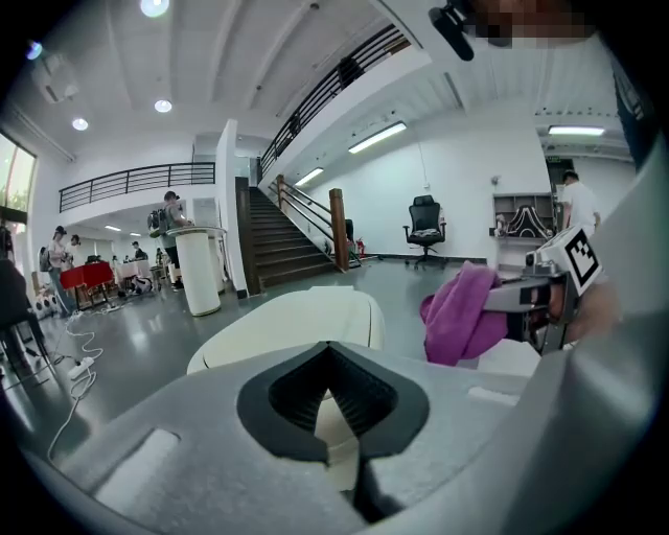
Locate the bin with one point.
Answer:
(293, 320)

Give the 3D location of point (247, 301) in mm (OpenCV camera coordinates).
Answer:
(-855, 366, 1463)

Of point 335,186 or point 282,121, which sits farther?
point 282,121

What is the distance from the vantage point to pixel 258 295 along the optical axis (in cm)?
162.5

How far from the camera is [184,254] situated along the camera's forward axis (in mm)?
1021

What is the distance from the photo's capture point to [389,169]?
108.16 inches

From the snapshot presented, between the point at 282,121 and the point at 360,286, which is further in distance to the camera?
the point at 282,121

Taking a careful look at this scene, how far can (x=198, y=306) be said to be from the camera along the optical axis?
1.10m

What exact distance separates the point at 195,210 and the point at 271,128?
4277 mm

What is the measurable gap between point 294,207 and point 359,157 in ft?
6.21

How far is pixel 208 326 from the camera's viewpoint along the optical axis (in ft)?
3.08

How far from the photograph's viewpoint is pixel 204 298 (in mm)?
1138

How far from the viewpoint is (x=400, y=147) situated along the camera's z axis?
7.984 ft

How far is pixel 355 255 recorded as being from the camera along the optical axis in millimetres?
2965

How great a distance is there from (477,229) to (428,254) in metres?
0.91

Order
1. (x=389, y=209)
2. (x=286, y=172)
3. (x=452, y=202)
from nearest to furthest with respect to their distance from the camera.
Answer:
(x=452, y=202) → (x=389, y=209) → (x=286, y=172)

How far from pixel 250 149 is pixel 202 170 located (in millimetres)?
2487

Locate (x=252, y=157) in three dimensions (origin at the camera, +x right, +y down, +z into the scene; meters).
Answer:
(-3.708, -5.057, 6.074)
